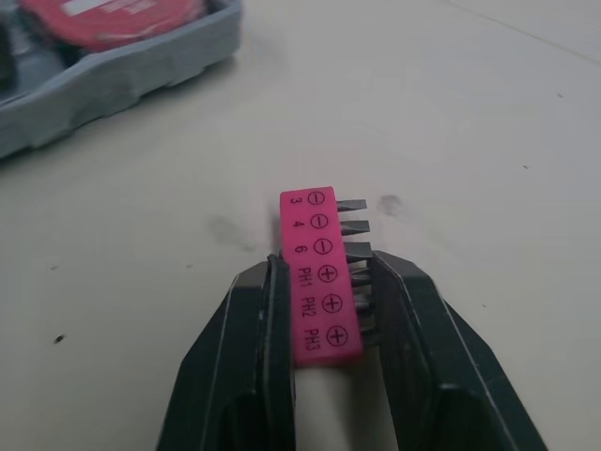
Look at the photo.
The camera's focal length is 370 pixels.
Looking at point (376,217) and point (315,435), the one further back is point (376,217).
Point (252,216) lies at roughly 12.4 cm from the camera.
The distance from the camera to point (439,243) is 12.1 cm.
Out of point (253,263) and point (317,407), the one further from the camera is point (253,263).
